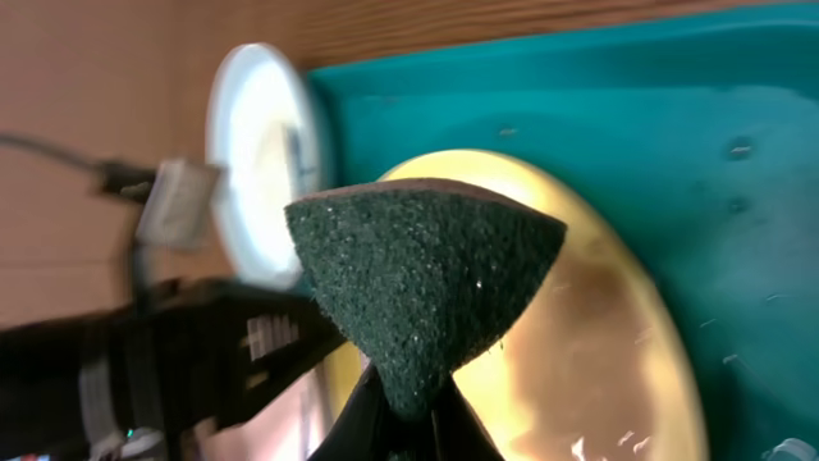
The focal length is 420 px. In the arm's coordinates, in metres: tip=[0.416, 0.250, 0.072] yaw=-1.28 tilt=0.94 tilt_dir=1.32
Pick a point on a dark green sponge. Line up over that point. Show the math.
Dark green sponge: at (428, 254)
Where the gripper would land: (574, 330)
Gap right in the image ≈ 0.018 m (measured in the arm's xy plane; from this camera angle, the point appears left of the landing spot)
Gap up in the image ≈ 0.030 m
Image right, in the arm's axes = (cos(yaw), sin(yaw)) = (cos(-1.28), sin(-1.28)) = (0.287, -0.958)
Image up, in the arm's axes = (-sin(yaw), cos(yaw)) = (0.958, 0.287)
Move = gap right × image right + gap up × image up = 0.018 × (0.287, -0.958) + 0.030 × (0.958, 0.287) = (0.034, -0.009) m
New position = tip + move = (0.416, 0.250) + (0.034, -0.009) = (0.450, 0.241) m
Length of the move = √(0.034² + (-0.009)²) = 0.035 m
Already lined up (within 0.02 m)? 0.035 ≥ 0.02, so no
